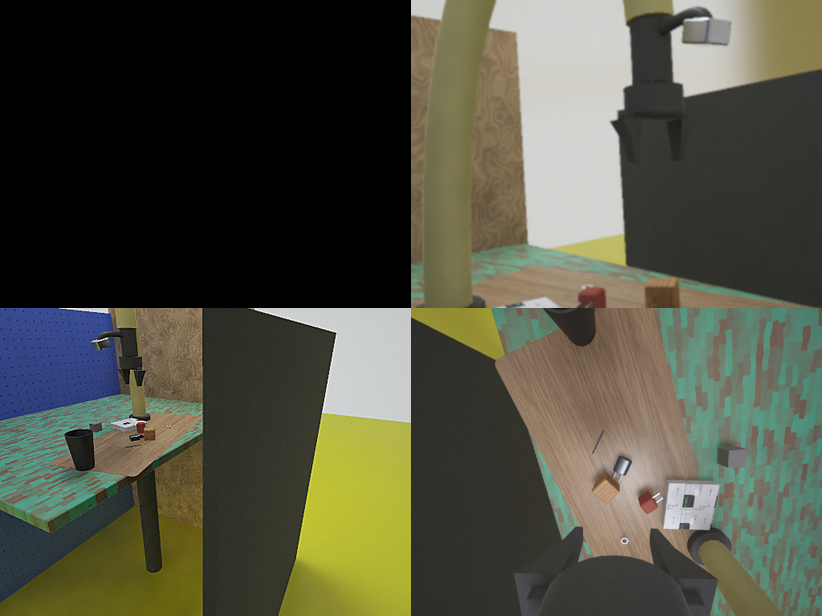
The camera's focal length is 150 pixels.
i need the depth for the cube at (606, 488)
The z-distance from the camera to the cube at (606, 488) is 0.279 meters.
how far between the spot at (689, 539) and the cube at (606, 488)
The 3D distance between the spot at (689, 539) and the cube at (606, 488) comes to 0.235 meters.
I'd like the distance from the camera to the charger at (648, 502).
The distance from the camera to the charger at (648, 502) is 0.286 meters.
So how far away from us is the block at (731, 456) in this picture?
The z-distance from the camera to the block at (731, 456) is 0.269 meters.
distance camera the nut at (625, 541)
The distance from the camera to the nut at (625, 541) comes out to 0.348 meters.
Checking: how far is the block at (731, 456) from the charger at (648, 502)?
In the real scene, the block at (731, 456) and the charger at (648, 502) are separated by 0.166 meters, point to point.
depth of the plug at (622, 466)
In this image, the depth of the plug at (622, 466) is roughly 0.288 meters.
